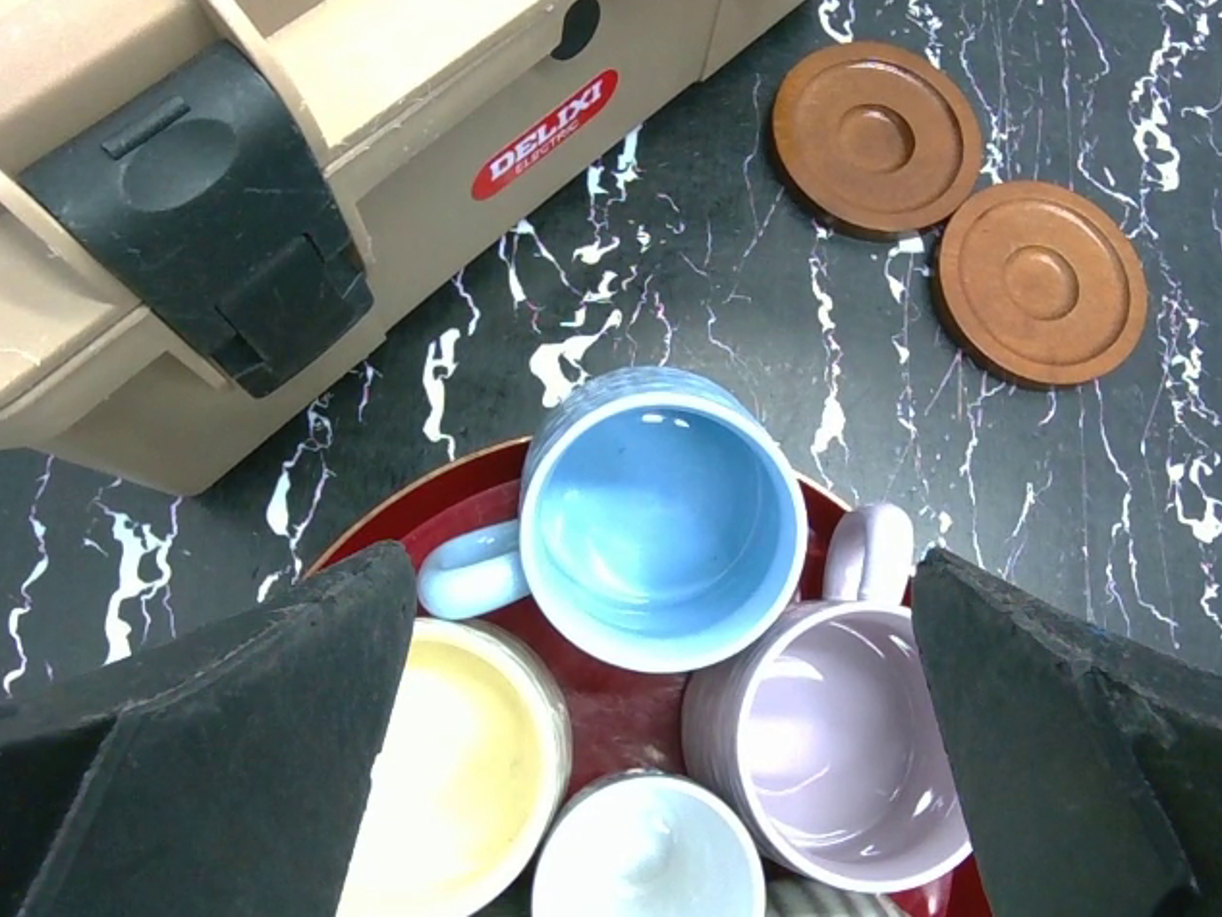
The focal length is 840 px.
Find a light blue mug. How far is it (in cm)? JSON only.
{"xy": [651, 545], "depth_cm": 33.0}
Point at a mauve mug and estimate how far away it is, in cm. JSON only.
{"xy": [811, 728], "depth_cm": 33.0}
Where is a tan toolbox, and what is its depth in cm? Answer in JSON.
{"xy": [197, 172], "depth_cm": 17.1}
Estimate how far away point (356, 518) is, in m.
0.350
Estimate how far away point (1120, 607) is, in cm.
38.3
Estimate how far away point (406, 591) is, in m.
0.147
